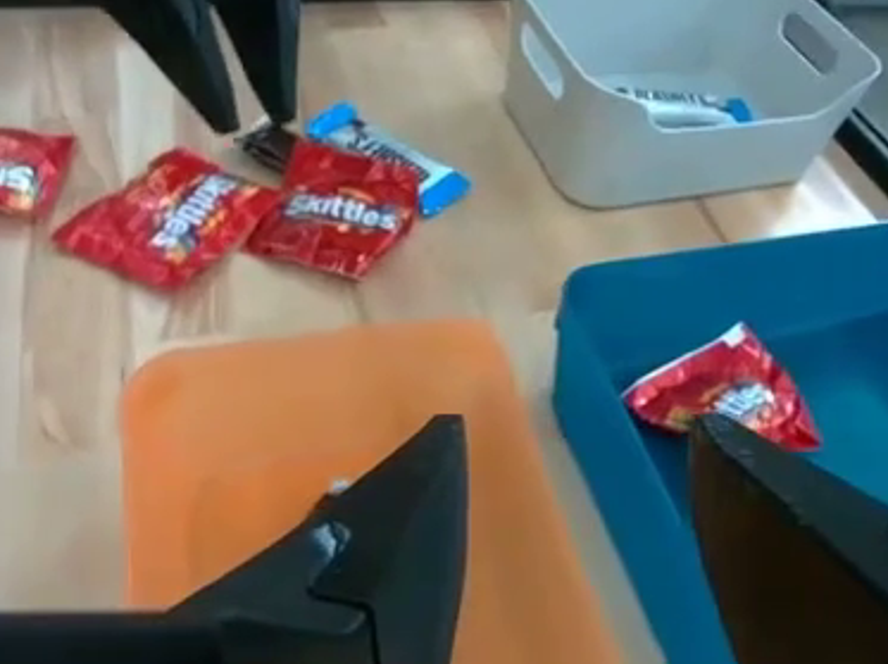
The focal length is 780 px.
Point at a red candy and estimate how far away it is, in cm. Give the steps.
Location: (341, 222)
Edge pixels: (284, 197), (405, 233)
Size in the image = √((405 - 284)² + (233 - 197)²) = 126 px
Real size ≈ 6.5 cm
Depth = focal length · real size / size in the image = 780 · 6.5 / 126 = 40.2 cm
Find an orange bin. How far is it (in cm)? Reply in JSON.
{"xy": [260, 420], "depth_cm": 29.2}
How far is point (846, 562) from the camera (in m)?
0.07
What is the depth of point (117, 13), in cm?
27.0
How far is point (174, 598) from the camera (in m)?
0.26
